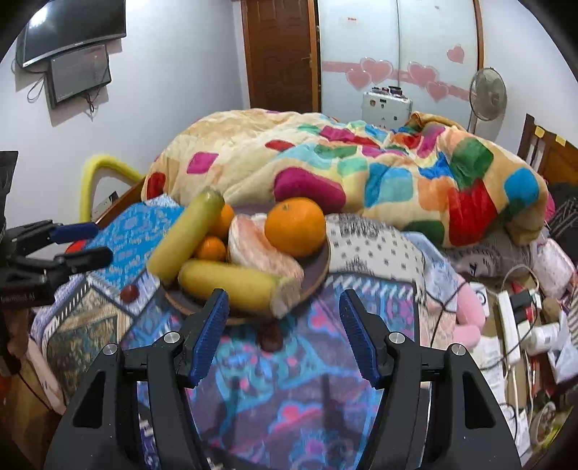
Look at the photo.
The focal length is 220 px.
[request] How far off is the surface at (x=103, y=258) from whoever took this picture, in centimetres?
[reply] 13.5 centimetres.
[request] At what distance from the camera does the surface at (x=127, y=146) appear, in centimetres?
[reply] 109.5 centimetres.
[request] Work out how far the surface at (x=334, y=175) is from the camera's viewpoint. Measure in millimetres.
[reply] 485 millimetres.
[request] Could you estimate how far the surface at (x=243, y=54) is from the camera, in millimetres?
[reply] 1947 millimetres.
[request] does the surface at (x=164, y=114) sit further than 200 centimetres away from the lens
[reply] No.
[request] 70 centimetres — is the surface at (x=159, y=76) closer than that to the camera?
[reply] No.
